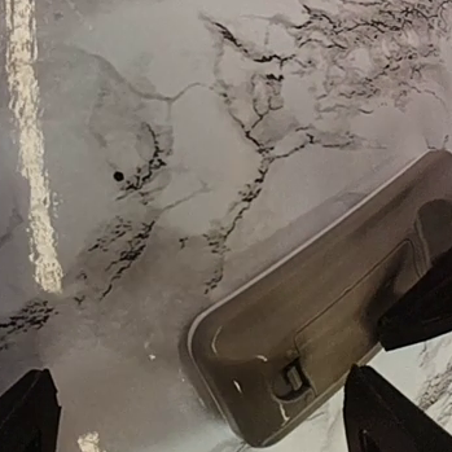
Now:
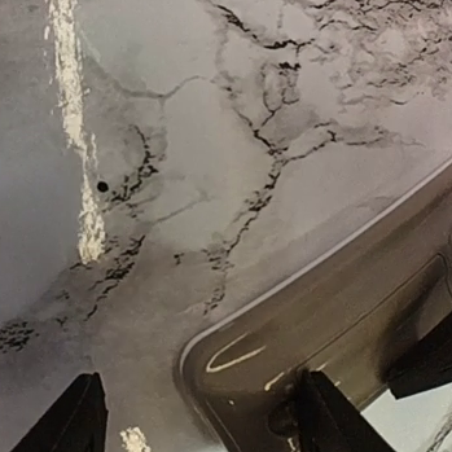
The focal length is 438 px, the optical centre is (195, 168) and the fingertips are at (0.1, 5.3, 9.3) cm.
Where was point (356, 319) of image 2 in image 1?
[340, 294]
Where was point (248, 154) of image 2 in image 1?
[240, 152]
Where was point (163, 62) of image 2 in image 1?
[170, 70]
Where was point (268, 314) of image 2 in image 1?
[262, 292]
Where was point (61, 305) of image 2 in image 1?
[80, 284]
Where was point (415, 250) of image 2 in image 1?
[385, 234]
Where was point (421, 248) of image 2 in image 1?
[390, 232]
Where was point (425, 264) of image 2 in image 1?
[395, 248]
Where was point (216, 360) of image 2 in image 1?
[221, 332]
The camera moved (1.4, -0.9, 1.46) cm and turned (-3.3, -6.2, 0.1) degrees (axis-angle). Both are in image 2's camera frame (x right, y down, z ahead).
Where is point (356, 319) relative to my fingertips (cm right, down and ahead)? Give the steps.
Match in image 1: (340, 294)
Lens distortion: too large to triangulate
Estimated depth ≈ 10.0 cm
Right of the camera ≈ 4.0 cm
Down from the camera ≈ 3.8 cm
From the fingertips = (right, down, depth) - fingertips = (4.0, 3.8, 10.0) - (0.1, 5.3, 9.3) = (3.9, -1.5, 0.7) cm
Between the fingers? maybe
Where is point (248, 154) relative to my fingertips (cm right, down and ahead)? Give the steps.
Match in image 1: (240, 152)
Lens distortion: small
With the camera's turn undone = (240, 152) rotated by (3.3, 6.2, -0.1) degrees = (289, 126)
Disparity in x = 289 - 248 = 41 px
Pixels from centre = 289 - 195 = 94 px
Depth = (focal length * move right - pixels from centre * move ahead) / disparity = (438 * 1.4 - 94 * 1.46) / 41 = (613.2 - 137.24) / 41 = 475.96 / 41 = 11.6 cm
Right of the camera = (x - centre x) * depth / focal length = (248 - 195) * 11.6 / 438 = 1.4 cm
Down from the camera = (y - centre y) * depth / focal length = (154 - 168) * 11.6 / 438 = -0.4 cm
From the fingertips = (right, down, depth) - fingertips = (1.4, -0.4, 11.6) - (0.1, 5.3, 9.3) = (1.3, -5.7, 2.3) cm
Between the fingers? no
